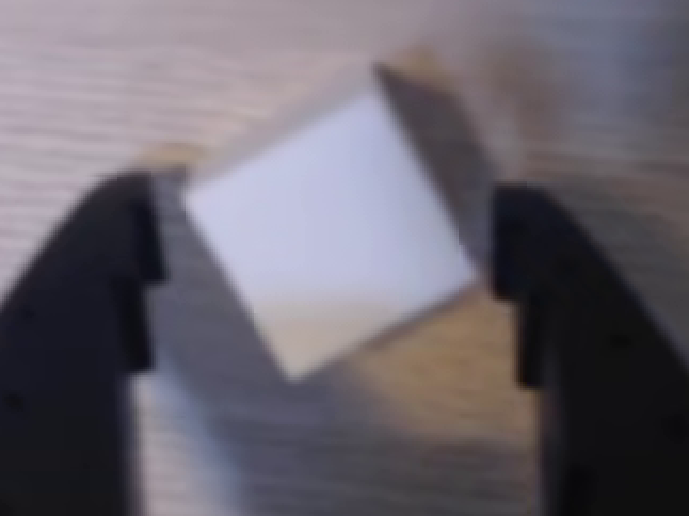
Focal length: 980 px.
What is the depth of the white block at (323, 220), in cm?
11.5
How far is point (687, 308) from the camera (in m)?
0.133
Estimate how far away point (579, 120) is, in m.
0.129
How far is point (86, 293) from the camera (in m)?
0.100
